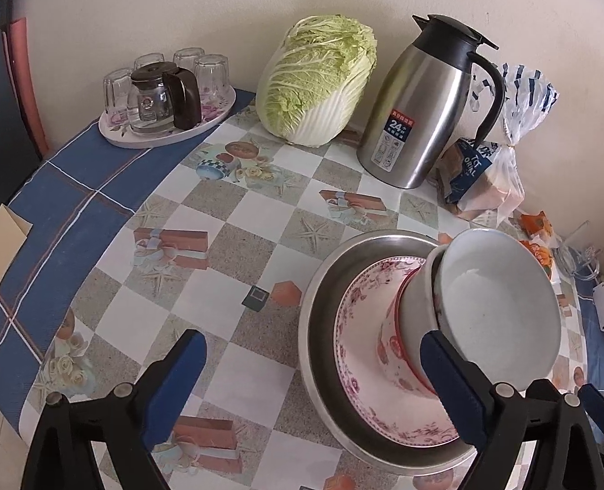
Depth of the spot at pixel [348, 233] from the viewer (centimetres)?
About 33.5cm
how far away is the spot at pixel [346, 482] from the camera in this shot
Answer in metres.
About 0.176m
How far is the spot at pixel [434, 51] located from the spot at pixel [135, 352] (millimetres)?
About 475mm
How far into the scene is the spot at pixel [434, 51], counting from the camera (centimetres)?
About 25.6cm
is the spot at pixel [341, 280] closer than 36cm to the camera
Yep
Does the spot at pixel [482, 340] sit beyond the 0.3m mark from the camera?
Nope
